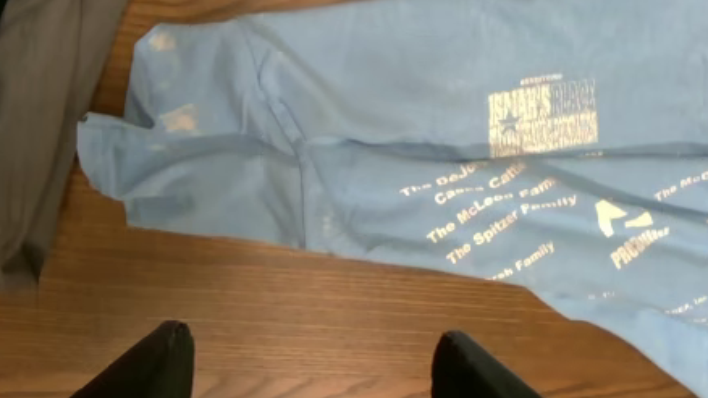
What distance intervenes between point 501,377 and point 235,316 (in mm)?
326

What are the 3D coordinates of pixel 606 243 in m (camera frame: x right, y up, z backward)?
(0.188, -0.032, -0.407)

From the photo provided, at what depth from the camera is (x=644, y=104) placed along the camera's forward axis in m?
0.421

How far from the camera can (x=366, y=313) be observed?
39.9 centimetres

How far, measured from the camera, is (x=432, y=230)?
39.1cm

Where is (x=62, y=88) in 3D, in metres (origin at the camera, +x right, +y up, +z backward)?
(-0.154, 0.058, -0.263)

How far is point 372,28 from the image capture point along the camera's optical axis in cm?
36.6

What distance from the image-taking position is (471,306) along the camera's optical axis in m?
0.417

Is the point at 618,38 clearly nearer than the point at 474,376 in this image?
No

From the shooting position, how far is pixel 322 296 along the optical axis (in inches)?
15.36

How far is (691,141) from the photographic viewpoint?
0.437 meters

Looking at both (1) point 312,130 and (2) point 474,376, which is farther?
(1) point 312,130

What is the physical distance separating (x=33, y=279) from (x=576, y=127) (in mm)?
388

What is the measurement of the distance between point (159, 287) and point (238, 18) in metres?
0.192

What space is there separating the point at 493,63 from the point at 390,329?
0.696 feet

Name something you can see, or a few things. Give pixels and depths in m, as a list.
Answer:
- grey garment [41,97]: 0.257 m

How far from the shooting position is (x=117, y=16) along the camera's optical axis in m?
0.289

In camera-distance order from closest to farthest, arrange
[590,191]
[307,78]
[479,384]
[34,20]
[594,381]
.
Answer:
[479,384], [34,20], [307,78], [590,191], [594,381]
